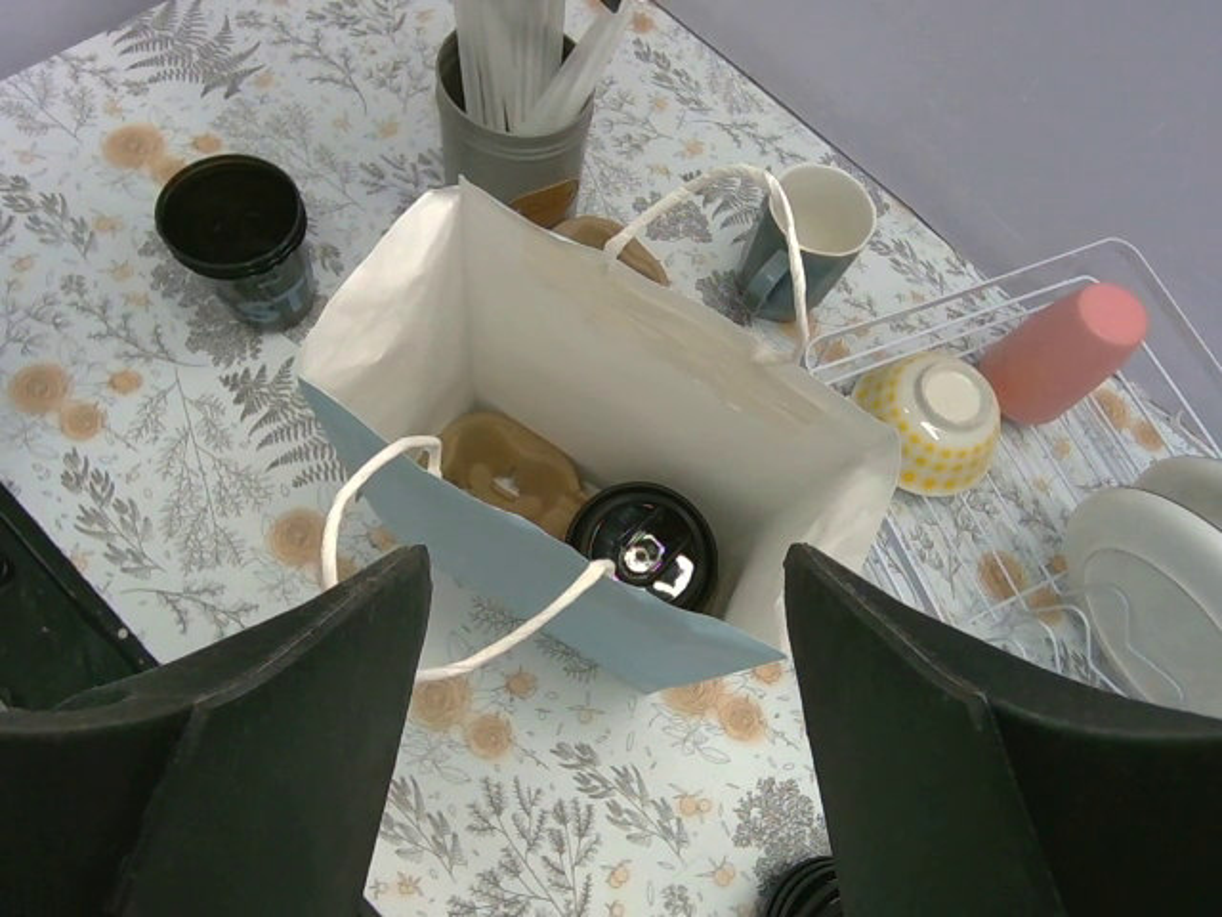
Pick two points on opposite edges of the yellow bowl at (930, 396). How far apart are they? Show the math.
Actual span ~ 11.1 cm
Edges: (903, 359), (973, 487)
Span in the image = sqrt((973 - 903)**2 + (487 - 359)**2) = 146 px
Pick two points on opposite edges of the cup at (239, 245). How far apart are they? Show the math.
Actual span ~ 8.4 cm
Edges: (207, 278), (297, 188)
Span in the image = sqrt((297 - 207)**2 + (278 - 188)**2) = 127 px
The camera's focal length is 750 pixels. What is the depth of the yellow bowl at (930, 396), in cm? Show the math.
Distance from the camera = focal length * actual span / span in the image = 750 * 11.1 / 146 = 57.0 cm
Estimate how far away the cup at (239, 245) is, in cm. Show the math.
Distance from the camera = focal length * actual span / span in the image = 750 * 8.4 / 127 = 49.6 cm
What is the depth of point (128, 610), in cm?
48.5
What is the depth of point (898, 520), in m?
0.588
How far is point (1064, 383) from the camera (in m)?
0.556
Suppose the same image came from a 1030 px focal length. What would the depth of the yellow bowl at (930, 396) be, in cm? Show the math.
Distance from the camera = focal length * actual span / span in the image = 1030 * 11.1 / 146 = 78.3 cm
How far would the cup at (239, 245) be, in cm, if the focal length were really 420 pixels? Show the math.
Distance from the camera = focal length * actual span / span in the image = 420 * 8.4 / 127 = 27.8 cm
